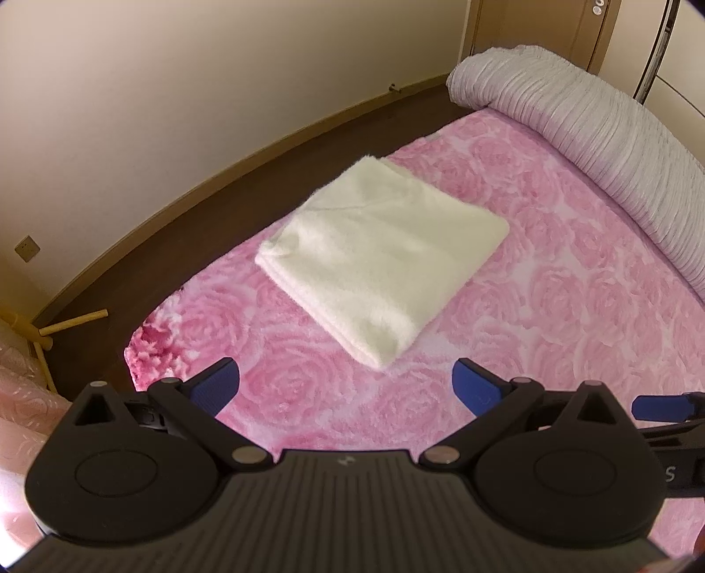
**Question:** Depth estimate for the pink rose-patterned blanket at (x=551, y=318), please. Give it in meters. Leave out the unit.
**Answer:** 0.433

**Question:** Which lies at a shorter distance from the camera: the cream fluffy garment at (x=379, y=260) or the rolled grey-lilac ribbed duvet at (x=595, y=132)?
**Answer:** cream fluffy garment

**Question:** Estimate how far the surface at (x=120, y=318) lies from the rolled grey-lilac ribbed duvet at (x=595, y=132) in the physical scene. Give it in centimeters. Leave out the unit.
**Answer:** 151.8

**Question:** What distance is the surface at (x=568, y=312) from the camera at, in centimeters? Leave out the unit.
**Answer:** 43.7

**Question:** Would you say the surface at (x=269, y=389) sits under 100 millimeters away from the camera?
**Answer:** Nope.

